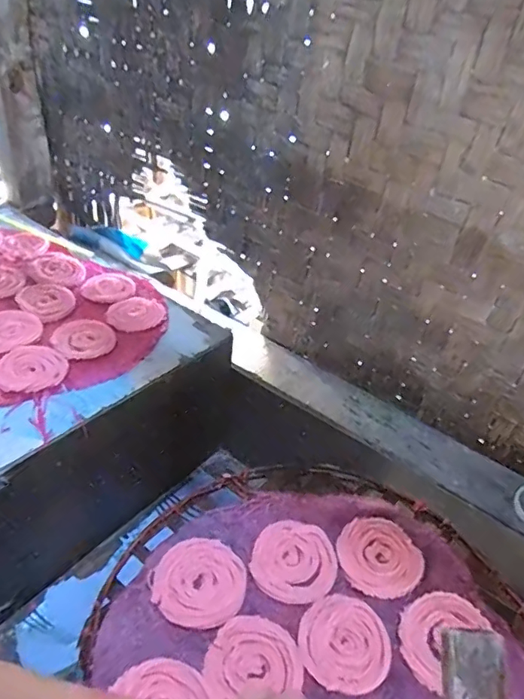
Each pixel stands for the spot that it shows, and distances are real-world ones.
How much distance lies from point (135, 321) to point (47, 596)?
1.219ft

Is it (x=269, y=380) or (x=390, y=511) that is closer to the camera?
(x=390, y=511)

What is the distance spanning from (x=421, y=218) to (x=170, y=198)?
0.913 metres

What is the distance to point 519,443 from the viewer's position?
29.89 inches

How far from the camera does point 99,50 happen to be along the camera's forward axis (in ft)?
3.116

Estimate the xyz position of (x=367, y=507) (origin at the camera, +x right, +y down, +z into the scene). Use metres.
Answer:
(0.111, 0.166, 0.535)

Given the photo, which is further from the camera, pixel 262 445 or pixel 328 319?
pixel 328 319

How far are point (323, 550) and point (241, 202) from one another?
24.52 inches

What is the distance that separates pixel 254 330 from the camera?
3.305ft

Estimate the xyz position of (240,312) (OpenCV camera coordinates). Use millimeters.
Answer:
(-45, -78, 1060)

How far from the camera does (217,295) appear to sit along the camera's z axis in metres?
1.078

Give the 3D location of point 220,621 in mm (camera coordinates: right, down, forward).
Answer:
(-35, 232, 433)

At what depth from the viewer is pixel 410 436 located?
32.07 inches

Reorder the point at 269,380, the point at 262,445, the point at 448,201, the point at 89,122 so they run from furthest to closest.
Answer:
1. the point at 89,122
2. the point at 269,380
3. the point at 262,445
4. the point at 448,201

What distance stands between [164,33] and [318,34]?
0.306m

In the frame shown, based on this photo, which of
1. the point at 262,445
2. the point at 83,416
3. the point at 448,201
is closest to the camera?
the point at 83,416

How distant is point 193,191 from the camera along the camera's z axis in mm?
978

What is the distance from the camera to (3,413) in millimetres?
557

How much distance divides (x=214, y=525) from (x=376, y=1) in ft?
2.051

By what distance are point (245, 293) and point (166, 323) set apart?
15.10 inches

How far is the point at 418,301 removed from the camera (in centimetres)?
74.6

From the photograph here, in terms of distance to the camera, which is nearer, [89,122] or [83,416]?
[83,416]

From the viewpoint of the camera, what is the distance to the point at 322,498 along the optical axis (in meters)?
0.540
